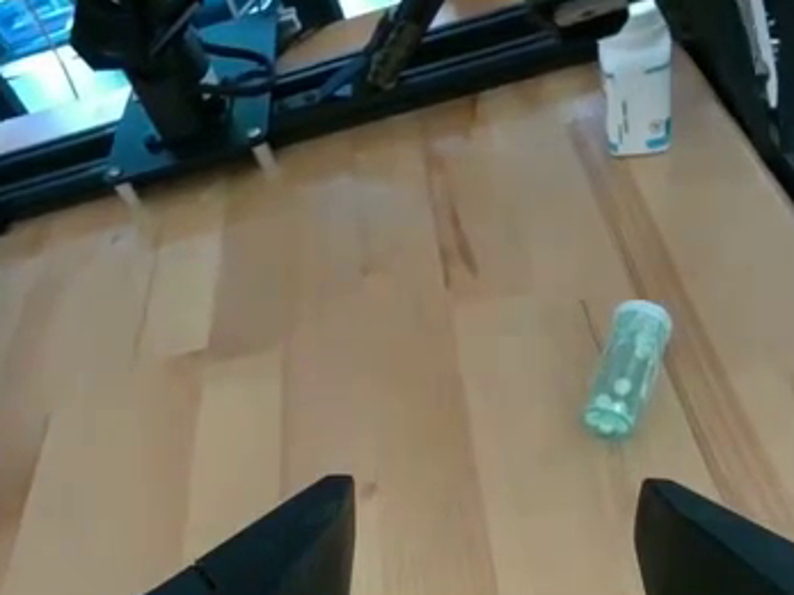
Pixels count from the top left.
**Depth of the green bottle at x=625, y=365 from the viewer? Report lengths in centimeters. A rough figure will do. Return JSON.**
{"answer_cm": 33}

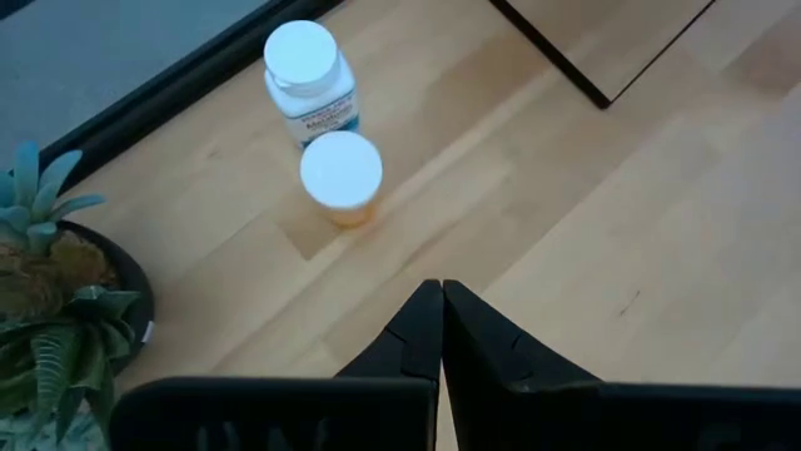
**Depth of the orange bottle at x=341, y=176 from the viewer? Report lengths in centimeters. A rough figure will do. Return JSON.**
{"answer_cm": 22}

